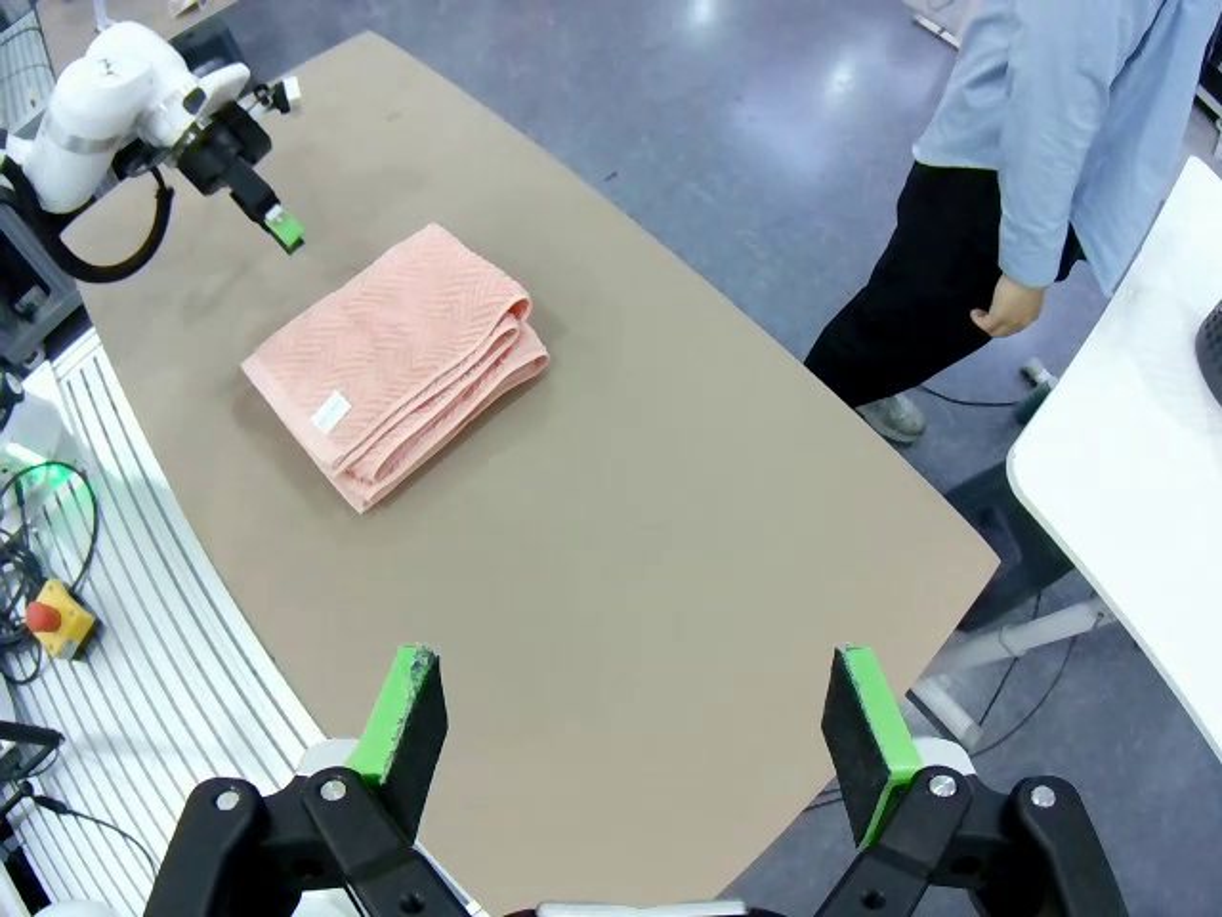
In camera coordinates, the small white tag near (329, 415) has a depth of 61 centimeters.
The span of the towel near (375, 377) from edge to edge is 25 centimeters.
